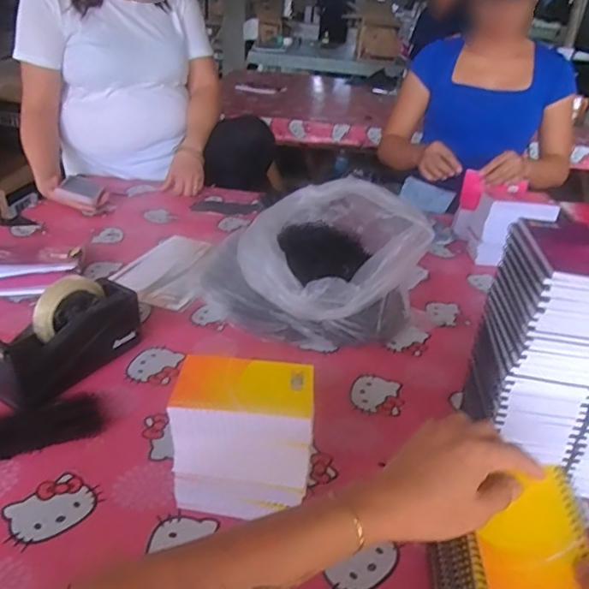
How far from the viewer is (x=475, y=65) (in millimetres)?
1342

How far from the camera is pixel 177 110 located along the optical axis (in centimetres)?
143.7

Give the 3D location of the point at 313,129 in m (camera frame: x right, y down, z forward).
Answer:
(0.084, -0.720, 2.305)

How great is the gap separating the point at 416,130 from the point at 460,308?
2.248 feet

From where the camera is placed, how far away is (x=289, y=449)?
1.623 feet

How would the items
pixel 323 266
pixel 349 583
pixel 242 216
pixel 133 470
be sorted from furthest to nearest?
pixel 242 216 > pixel 323 266 > pixel 133 470 > pixel 349 583

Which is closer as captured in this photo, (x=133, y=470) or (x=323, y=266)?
(x=133, y=470)

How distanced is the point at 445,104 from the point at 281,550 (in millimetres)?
1321

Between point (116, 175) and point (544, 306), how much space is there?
1.275 meters

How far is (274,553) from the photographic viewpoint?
0.344 metres

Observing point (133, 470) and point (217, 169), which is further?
point (217, 169)

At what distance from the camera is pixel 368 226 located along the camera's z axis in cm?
87.6

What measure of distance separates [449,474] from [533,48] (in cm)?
131.1

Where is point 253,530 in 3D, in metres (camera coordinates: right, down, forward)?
(-0.028, 0.160, 0.359)

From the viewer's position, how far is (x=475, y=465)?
1.262 ft

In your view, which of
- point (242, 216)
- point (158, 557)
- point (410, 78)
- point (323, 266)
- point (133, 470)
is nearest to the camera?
point (158, 557)

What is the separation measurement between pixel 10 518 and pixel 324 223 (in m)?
0.646

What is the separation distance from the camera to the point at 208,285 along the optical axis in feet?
3.040

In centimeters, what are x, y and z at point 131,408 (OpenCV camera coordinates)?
(-21.2, 14.9, 68.6)

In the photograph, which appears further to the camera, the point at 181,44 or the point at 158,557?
the point at 181,44

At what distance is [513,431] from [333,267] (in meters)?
0.381

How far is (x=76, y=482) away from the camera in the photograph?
58.5 centimetres

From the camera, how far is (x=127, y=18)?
1.399 meters
